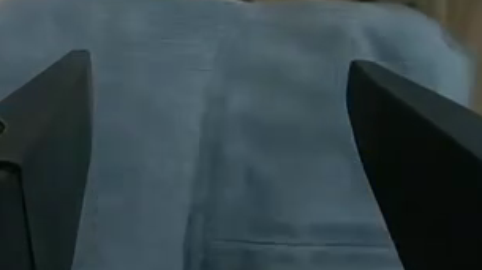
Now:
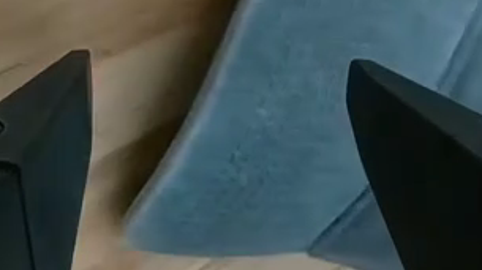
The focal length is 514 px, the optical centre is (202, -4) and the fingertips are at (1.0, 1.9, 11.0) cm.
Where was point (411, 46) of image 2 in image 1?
[149, 130]
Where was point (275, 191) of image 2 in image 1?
out of view
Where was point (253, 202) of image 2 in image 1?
out of view
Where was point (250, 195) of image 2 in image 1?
out of view
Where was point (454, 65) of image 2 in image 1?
[205, 135]
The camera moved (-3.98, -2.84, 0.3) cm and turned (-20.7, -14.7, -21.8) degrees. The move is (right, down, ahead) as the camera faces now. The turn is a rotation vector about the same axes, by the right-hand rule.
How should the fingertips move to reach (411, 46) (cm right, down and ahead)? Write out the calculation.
In image 1: (149, 130)
Lens distortion: small
With the camera's turn undone = (149, 130) rotated by (20.7, 14.7, 21.8) degrees = (270, -59)
Parallax in x = 270 - 411 = -141 px
Pixels from centre = 270 - 202 = 68 px
Depth = (focal length * move right - pixels from centre * move ahead) / parallax = (514 * (-3.98) - 68 * 0.3) / (-141) = (-2045.72 - 20.4) / (-141) = -2066.12 / (-141) = 14.7 cm
Right of the camera = (x - centre x) * depth / focal length = (411 - 202) * 14.7 / 514 = 6.0 cm
Down from the camera = (y - centre y) * depth / focal length = (46 - (-4)) * 14.7 / 514 = 1.4 cm
From the fingertips = (right, down, depth) - fingertips = (6.0, 1.4, 14.7) - (1.0, 1.9, 11.0) = (5.0, -0.5, 3.7) cm
Would the fingertips close on that exact spot? no
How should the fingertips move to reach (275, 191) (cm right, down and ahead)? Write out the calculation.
In image 1: out of view, so can't triangulate
Depth by eye ~ 14.2 cm
Right of the camera = (x - centre x) * depth / focal length = (275 - 202) * 14.2 / 514 = 2.0 cm
Down from the camera = (y - centre y) * depth / focal length = (191 - (-4)) * 14.2 / 514 = 5.4 cm
From the fingertips = (right, down, depth) - fingertips = (2.0, 5.4, 14.2) - (1.0, 1.9, 11.0) = (1.0, 3.5, 3.2) cm
Would the fingertips close on that exact spot? no
